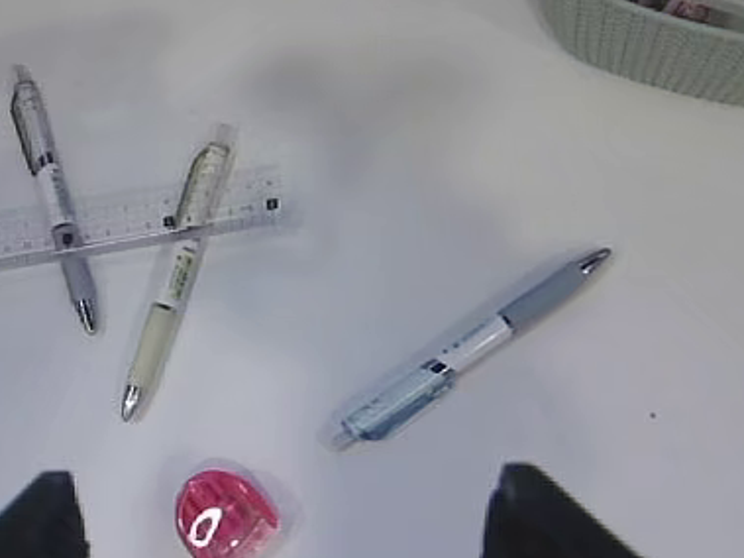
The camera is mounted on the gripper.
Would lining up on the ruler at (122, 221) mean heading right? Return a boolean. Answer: False
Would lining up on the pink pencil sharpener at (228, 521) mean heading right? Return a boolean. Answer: False
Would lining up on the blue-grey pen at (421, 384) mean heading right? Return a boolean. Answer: True
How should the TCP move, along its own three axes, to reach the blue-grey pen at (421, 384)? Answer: 6.6 cm to the right / 13.4 cm down / 25.8 cm forward
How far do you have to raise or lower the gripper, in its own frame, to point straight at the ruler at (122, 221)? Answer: 8.7 cm down
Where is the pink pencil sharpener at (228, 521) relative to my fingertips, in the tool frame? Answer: 1.6 cm to the left / 18.1 cm down / 22.9 cm forward
